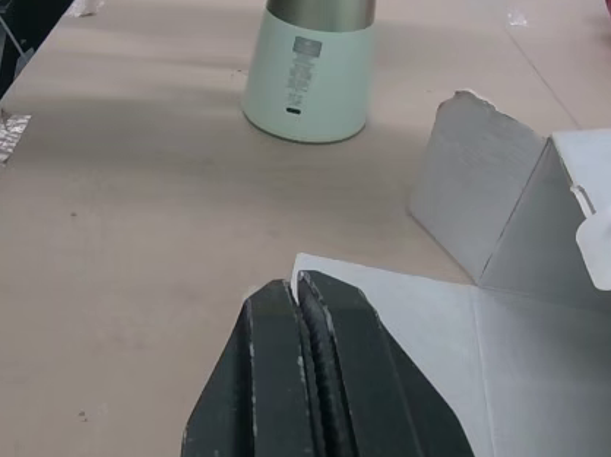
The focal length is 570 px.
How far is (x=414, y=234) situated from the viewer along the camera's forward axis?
0.30 metres

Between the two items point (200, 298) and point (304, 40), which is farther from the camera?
point (304, 40)

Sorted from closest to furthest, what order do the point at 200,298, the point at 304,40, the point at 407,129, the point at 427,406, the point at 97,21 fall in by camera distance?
the point at 427,406 → the point at 200,298 → the point at 304,40 → the point at 407,129 → the point at 97,21

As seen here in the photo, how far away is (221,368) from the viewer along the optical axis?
2.82 inches

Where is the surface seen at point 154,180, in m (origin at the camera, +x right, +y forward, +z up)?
(-0.083, 0.305, 0.026)

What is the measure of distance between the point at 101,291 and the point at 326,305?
183 mm

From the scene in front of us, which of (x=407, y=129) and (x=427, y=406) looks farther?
(x=407, y=129)

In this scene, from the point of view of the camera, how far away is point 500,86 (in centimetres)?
46.2

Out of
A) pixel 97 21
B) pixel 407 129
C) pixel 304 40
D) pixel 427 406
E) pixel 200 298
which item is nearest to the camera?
pixel 427 406

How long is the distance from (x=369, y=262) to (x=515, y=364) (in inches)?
3.12

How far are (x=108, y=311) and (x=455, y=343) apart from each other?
0.15 m

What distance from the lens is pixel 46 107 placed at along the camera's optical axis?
348 millimetres

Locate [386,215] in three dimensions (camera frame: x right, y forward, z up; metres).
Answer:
(0.043, 0.312, 0.007)

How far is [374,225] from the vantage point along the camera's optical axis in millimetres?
304

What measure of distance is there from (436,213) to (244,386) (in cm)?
24.1

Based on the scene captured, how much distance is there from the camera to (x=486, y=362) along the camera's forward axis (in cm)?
24.0

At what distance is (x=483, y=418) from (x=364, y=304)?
0.531ft

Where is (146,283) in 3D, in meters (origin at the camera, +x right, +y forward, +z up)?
(-0.070, 0.245, -0.025)

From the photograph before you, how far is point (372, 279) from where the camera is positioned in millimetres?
271

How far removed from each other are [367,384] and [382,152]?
304 mm

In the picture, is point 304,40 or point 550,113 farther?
point 550,113

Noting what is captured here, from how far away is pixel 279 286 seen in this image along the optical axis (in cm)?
8.8

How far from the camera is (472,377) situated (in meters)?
0.23
